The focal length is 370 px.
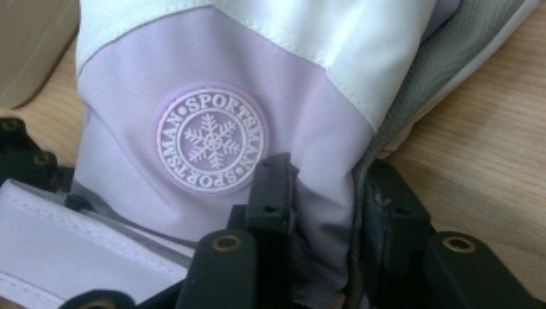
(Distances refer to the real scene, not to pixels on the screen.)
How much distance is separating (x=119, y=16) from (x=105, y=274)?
5.8cm

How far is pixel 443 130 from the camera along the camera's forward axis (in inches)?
4.75

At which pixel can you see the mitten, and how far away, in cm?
(215, 70), 8.5 cm

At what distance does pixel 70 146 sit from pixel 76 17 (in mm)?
92

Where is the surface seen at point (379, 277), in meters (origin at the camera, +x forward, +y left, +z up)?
(0.075, -0.022, -0.026)

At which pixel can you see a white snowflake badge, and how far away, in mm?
[212,139], 88 mm

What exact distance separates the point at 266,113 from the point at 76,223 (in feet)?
0.168

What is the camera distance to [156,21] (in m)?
0.083

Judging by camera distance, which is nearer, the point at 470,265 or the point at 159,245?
the point at 470,265

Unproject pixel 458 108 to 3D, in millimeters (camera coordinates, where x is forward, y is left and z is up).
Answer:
(121, -62, 15)

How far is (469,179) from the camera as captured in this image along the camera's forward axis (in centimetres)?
11.2

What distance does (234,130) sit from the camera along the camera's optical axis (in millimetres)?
88

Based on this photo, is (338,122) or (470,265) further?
(338,122)

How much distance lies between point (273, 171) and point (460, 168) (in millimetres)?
66

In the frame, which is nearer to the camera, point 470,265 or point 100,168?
point 470,265

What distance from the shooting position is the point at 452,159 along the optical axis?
116mm

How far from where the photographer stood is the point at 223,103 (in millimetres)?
86

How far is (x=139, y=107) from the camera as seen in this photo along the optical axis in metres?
0.087

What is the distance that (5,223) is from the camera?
0.280 feet
